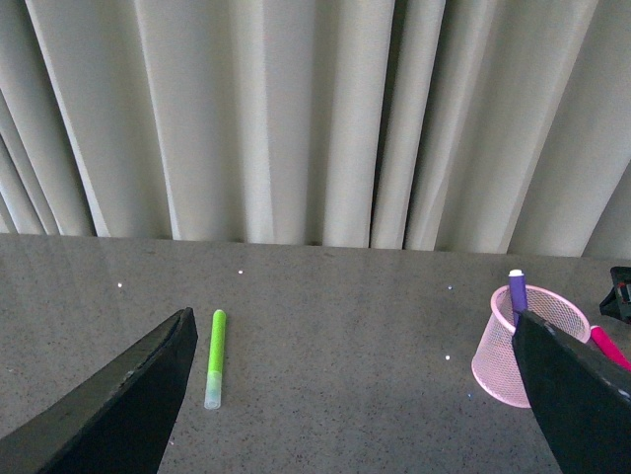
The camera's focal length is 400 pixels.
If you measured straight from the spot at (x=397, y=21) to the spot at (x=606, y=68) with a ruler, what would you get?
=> 294 mm.
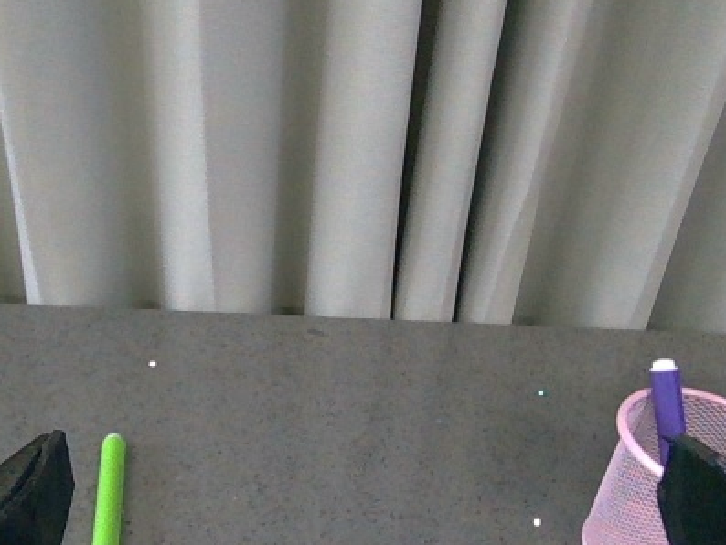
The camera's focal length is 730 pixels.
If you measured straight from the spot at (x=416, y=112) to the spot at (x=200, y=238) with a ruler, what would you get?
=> 207 mm.
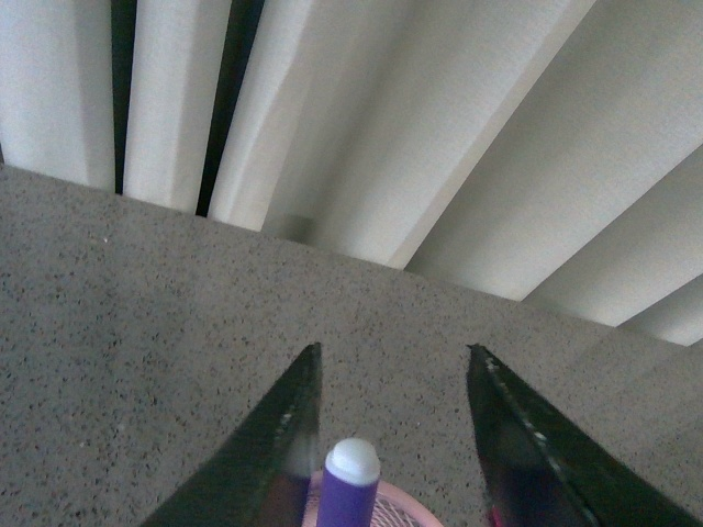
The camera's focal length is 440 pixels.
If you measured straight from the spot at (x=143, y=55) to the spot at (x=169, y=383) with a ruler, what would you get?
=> 184 mm.
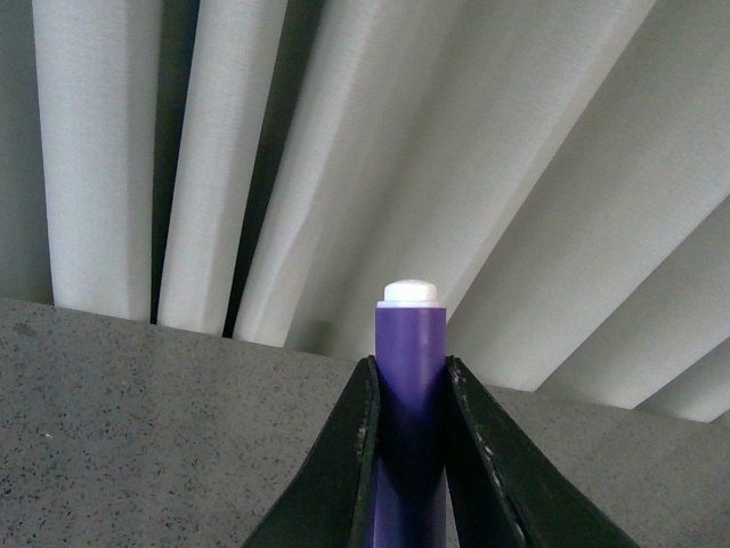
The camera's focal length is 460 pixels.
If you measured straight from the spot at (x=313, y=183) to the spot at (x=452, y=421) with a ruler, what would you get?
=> 230 mm.
